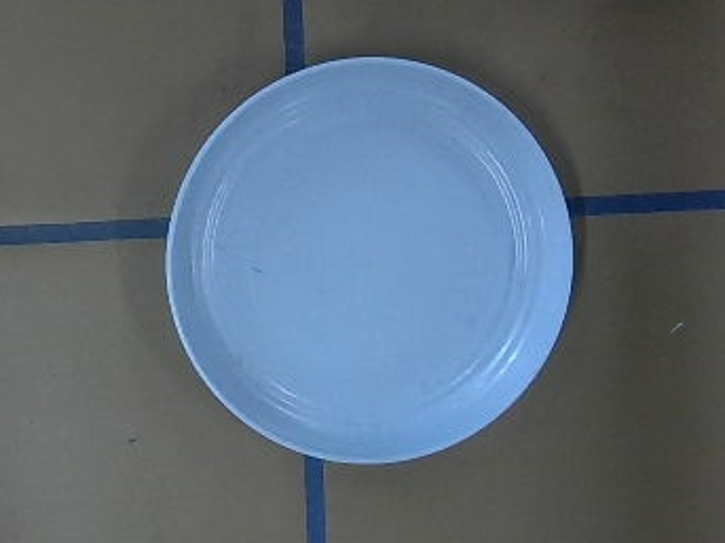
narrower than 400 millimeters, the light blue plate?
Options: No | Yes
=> Yes
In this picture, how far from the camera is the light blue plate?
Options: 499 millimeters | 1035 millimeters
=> 499 millimeters
